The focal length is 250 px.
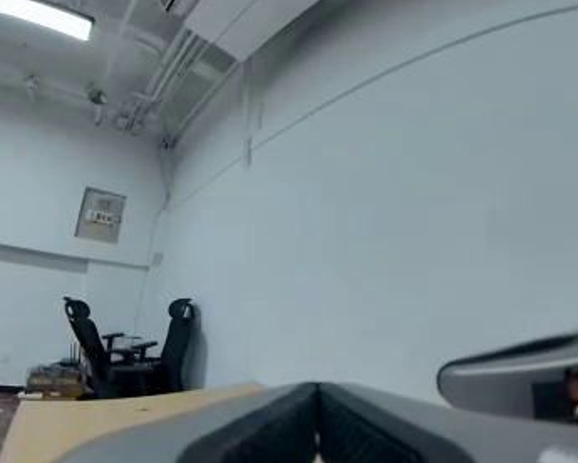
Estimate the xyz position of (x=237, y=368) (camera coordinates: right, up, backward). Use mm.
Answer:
(-298, -754, -1272)

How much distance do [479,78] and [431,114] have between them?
224mm

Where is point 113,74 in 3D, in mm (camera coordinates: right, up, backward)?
(-1760, 1608, -2097)

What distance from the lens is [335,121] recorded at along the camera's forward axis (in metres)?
1.15

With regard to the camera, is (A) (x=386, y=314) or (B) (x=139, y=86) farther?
(B) (x=139, y=86)

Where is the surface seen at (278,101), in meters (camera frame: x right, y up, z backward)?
(-0.071, 0.857, -1.596)

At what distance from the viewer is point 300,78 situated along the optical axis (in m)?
1.48

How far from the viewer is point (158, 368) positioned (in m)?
1.41

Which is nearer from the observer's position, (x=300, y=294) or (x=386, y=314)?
(x=386, y=314)

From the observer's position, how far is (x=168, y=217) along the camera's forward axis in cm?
272.0

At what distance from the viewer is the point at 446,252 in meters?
0.67

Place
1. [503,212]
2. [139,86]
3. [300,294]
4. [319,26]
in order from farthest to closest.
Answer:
1. [139,86]
2. [319,26]
3. [300,294]
4. [503,212]

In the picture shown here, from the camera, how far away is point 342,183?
1.03 metres

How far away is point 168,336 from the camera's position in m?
1.77

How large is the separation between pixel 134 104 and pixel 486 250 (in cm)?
317.7

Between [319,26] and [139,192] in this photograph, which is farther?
[139,192]

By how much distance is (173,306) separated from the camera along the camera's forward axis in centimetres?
177.2

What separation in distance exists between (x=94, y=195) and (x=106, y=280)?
0.93 metres

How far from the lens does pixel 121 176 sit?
2625 millimetres

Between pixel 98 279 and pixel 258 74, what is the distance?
251.0cm

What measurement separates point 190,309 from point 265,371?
0.94m

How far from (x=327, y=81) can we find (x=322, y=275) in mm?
1036

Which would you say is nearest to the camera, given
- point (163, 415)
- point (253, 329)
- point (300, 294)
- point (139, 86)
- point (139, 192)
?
point (163, 415)
